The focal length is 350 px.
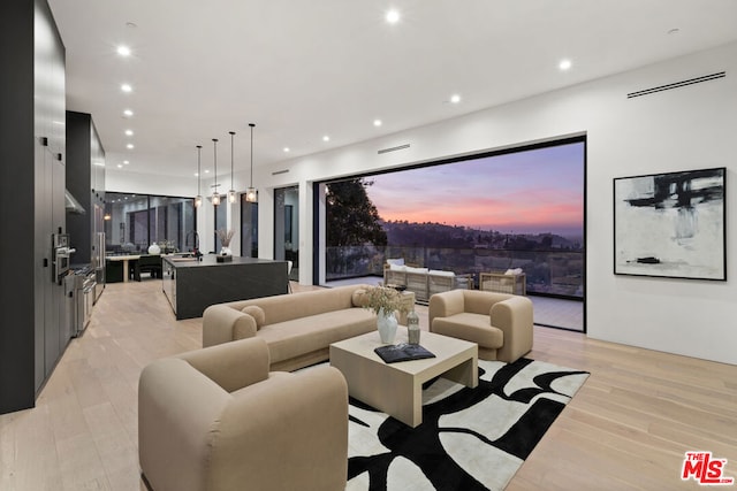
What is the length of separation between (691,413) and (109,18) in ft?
20.0

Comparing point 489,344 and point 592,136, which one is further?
point 592,136

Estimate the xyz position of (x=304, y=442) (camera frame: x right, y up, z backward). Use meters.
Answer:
(-0.28, -0.87, -1.57)

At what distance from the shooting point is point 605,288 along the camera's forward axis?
456cm

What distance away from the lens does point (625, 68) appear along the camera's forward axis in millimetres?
4301

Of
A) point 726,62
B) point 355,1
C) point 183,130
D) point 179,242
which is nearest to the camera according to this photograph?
point 355,1

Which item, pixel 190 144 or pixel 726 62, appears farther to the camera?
pixel 190 144

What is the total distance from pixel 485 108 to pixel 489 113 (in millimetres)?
111

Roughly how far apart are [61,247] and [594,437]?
4.92 metres

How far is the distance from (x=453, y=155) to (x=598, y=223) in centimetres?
248

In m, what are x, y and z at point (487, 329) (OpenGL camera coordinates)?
(1.24, -0.87, -3.68)

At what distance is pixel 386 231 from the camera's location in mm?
9750

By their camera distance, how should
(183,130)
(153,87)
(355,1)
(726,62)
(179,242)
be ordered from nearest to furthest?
1. (355,1)
2. (726,62)
3. (153,87)
4. (183,130)
5. (179,242)

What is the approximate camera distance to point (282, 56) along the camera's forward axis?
4105mm

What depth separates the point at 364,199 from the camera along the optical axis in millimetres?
9609

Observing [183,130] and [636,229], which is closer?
[636,229]

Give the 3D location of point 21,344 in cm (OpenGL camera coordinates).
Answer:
(-273, -78, -279)

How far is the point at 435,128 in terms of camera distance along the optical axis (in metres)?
6.31

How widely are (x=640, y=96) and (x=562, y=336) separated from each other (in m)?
3.15

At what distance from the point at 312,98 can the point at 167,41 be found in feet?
6.70

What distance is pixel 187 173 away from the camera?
38.7 feet

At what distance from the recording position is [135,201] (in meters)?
11.7

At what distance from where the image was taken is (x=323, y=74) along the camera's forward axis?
455cm
